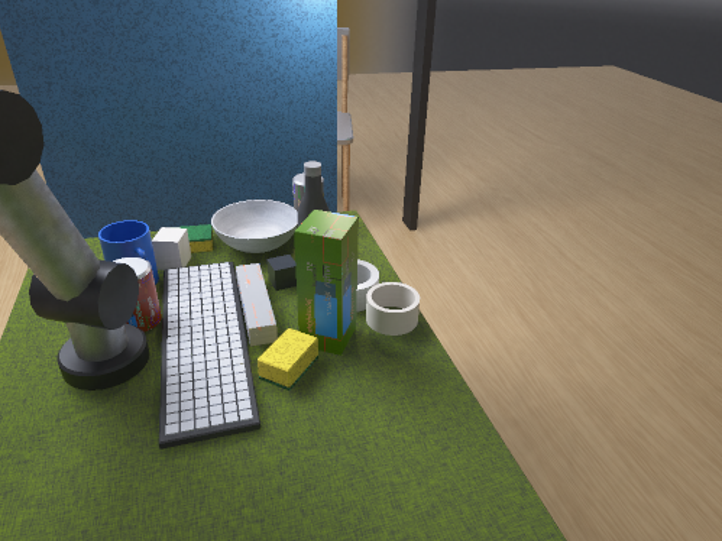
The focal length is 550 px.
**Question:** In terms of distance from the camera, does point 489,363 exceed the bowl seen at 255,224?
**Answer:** yes

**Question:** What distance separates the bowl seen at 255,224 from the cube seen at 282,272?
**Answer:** 25 centimetres

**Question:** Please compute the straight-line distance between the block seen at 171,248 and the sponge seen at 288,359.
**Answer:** 39 centimetres

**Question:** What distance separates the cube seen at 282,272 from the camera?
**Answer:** 103 centimetres

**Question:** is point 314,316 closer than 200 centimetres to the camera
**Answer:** yes

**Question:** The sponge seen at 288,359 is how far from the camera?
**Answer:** 83 centimetres

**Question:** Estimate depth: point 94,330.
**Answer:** 80 centimetres

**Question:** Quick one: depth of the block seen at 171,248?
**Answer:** 107 centimetres

